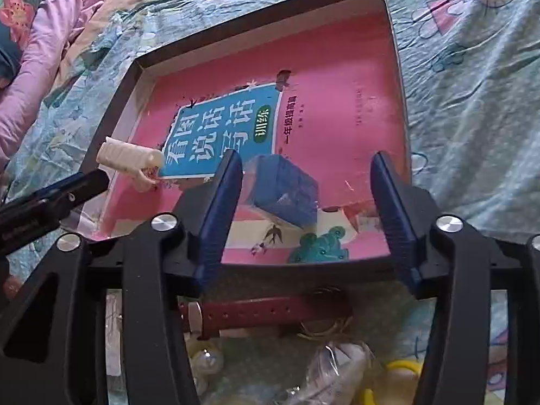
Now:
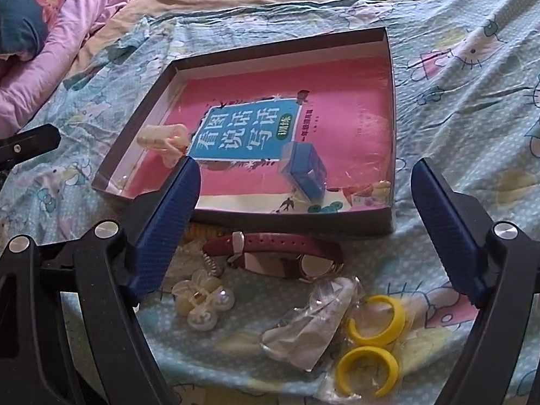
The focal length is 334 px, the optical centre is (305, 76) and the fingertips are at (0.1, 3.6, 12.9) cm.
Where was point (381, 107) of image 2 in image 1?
[383, 81]
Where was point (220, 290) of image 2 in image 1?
[204, 352]
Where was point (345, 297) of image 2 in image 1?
[353, 373]
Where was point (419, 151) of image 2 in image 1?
[443, 140]
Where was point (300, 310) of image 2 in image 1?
[294, 392]
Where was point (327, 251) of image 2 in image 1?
[323, 309]
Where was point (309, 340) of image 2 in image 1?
out of view
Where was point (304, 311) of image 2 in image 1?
[299, 393]
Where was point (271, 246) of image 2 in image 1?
[239, 319]
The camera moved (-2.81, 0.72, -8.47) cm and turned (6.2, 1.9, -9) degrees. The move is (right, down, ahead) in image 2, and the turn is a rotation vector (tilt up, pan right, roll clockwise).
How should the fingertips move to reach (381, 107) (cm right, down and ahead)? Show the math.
Same point in image 1: (383, 81)
Lens distortion: small
Without the rotation = (383, 81) rotated by (-6.2, -1.9, 9) degrees = (368, 128)
Parallax in y = 128 - 107 = 21 px
Pixels from centre = 128 - 76 = 52 px
Depth = (focal length * move down - pixels from centre * move ahead) / parallax = (334 * 0.72 - 52 * (-8.47)) / 21 = (240.48 - (-440.44)) / 21 = 680.92 / 21 = 32.4 cm
Right of the camera = (x - centre x) * depth / focal length = (381 - 305) * 32.4 / 334 = 7.4 cm
Down from the camera = (y - centre y) * depth / focal length = (107 - 76) * 32.4 / 334 = 3.0 cm
Offset = (right, down, depth) - fingertips = (7.4, 3.0, 32.4) - (0.1, 3.6, 12.9) = (7.3, -0.6, 19.5) cm
Would closing now pinch that exact spot? no
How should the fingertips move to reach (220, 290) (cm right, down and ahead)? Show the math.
Same point in image 1: (204, 352)
Lens distortion: too large to triangulate
Estimated depth ≈ 19.9 cm
Right of the camera ≈ -6.2 cm
Down from the camera ≈ 15.4 cm
Offset = (right, down, depth) - fingertips = (-6.2, 15.4, 19.9) - (0.1, 3.6, 12.9) = (-6.3, 11.8, 7.0) cm
Would closing now pinch that exact spot? no
